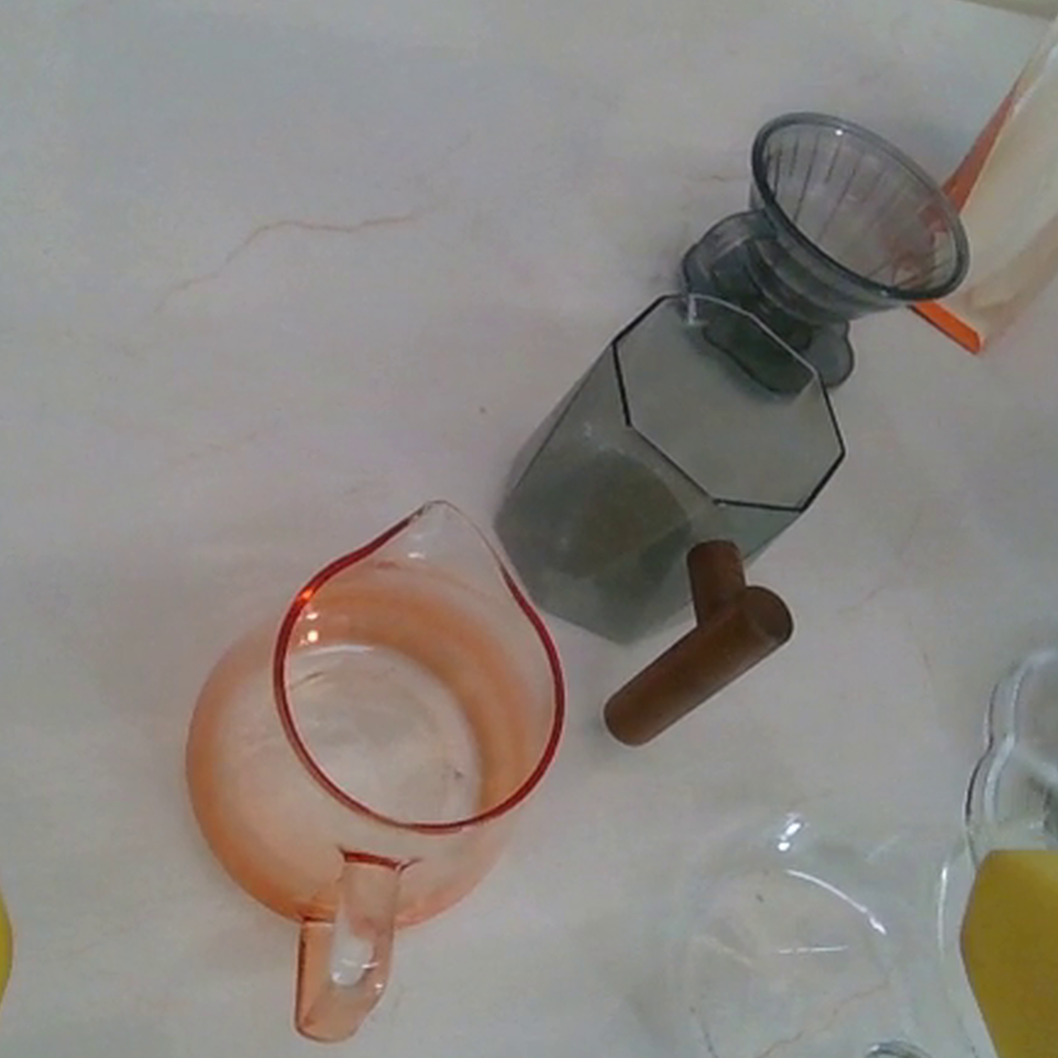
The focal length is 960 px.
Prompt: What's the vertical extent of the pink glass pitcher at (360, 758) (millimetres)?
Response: 87 millimeters.

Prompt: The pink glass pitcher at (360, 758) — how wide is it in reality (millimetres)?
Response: 121 millimeters.

